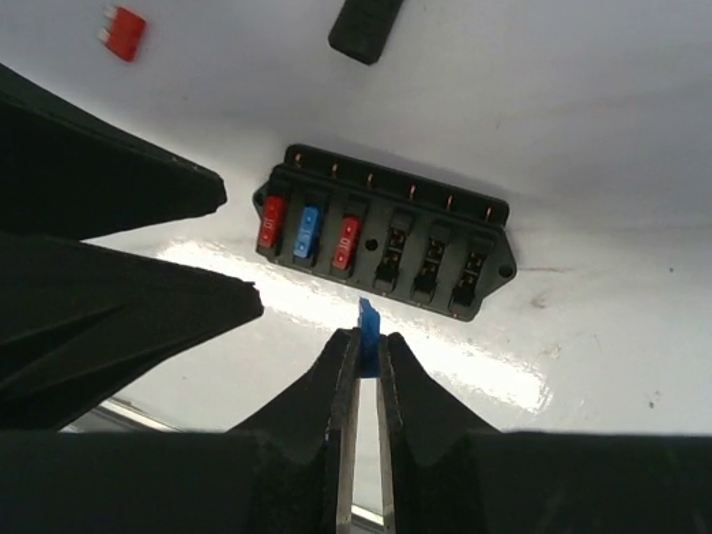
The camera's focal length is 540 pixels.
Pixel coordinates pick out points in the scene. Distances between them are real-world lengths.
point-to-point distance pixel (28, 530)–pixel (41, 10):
10.8 inches
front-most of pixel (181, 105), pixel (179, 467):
pixel (179, 467)
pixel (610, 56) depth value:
7.6 inches
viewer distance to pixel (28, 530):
1.2 inches
